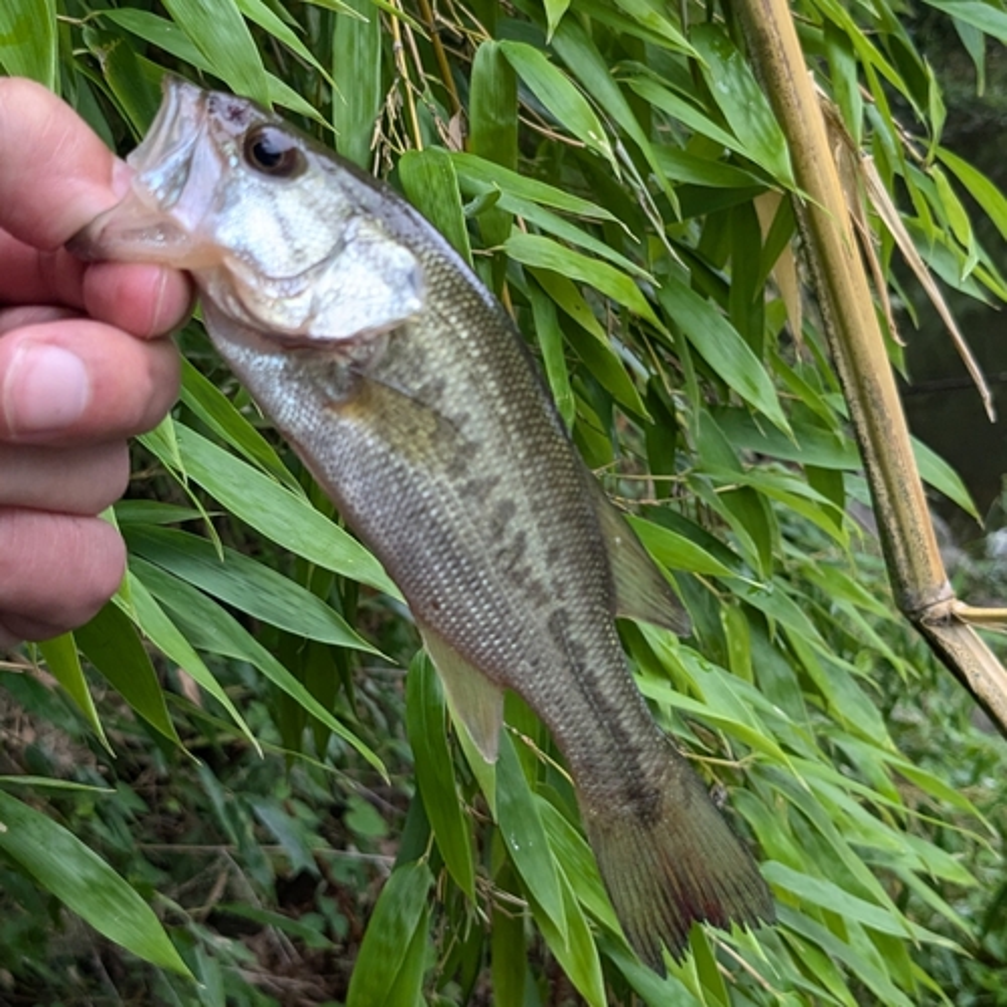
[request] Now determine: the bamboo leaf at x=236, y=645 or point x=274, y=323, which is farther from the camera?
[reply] The bamboo leaf at x=236, y=645, I'd say.
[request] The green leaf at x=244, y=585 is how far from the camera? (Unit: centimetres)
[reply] That's 38.6 centimetres.
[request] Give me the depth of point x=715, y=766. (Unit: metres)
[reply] 0.473 metres.
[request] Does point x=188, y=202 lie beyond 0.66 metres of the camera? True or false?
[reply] False
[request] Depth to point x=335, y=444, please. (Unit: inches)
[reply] 11.4 inches, roughly.
